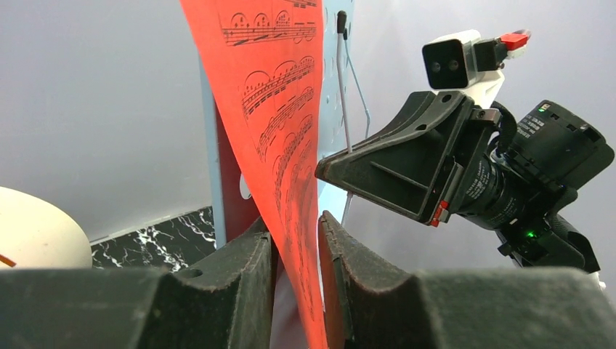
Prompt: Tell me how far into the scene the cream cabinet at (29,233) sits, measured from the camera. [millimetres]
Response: Its depth is about 408 mm.

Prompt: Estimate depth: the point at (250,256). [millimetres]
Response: It's roughly 87 mm from the lens.

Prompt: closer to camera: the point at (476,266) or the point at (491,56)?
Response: It's the point at (491,56).

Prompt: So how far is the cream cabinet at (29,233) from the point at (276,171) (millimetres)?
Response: Straight line: 449 mm.

